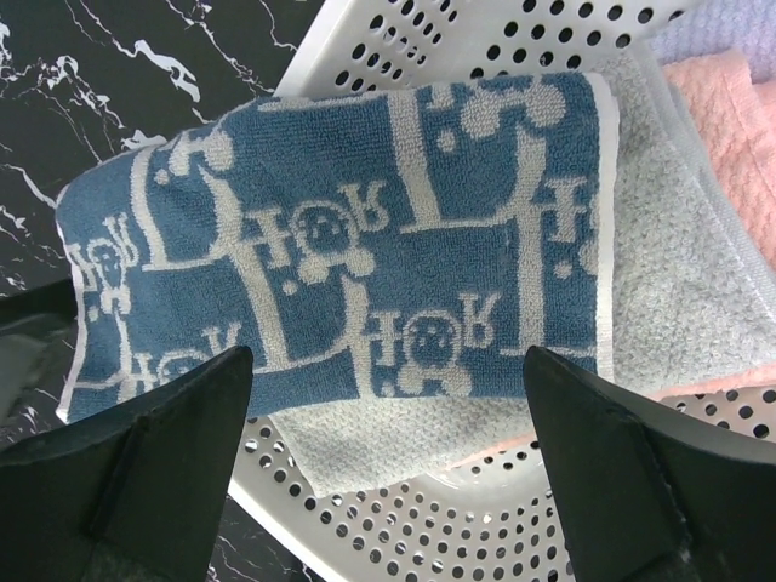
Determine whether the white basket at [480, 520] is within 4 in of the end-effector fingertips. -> no
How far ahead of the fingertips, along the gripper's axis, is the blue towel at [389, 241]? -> It's 2.2 in.
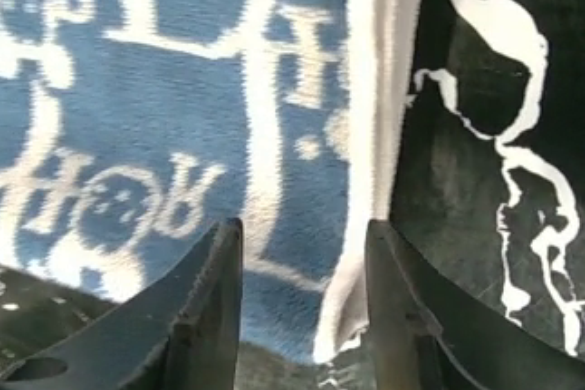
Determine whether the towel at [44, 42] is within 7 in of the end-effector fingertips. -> yes
